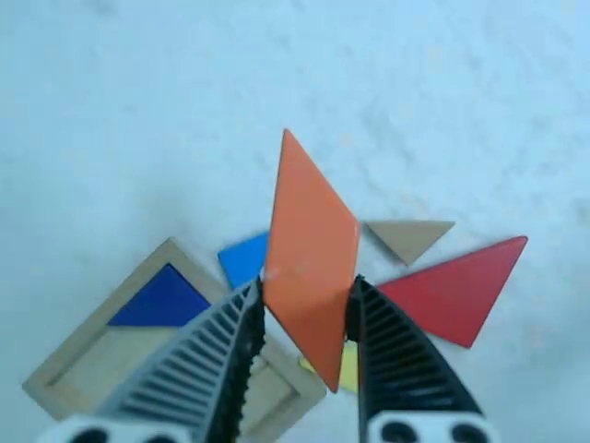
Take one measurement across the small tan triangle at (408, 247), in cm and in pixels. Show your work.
Real size ~ 2.4 cm
Edges: (408, 220), (408, 265)
Size in the image = 265 - 220 = 45 px
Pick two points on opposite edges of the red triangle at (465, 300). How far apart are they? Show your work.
Real size ~ 4.3 cm
Edges: (451, 259), (477, 334)
Size in the image = sqrt((477 - 451)**2 + (334 - 259)**2) = 79 px
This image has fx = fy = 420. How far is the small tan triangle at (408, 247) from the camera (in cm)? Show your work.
Depth = focal length * real size / size in the image = 420 * 2.4 / 45 = 22.4 cm
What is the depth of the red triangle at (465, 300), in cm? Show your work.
Depth = focal length * real size / size in the image = 420 * 4.3 / 79 = 22.9 cm
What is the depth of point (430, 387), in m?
0.09
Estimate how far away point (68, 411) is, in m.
0.23
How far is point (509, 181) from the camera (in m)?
0.22
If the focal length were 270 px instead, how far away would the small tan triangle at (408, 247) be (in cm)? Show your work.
Depth = focal length * real size / size in the image = 270 * 2.4 / 45 = 14.4 cm
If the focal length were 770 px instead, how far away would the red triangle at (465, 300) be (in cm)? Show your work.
Depth = focal length * real size / size in the image = 770 * 4.3 / 79 = 41.9 cm
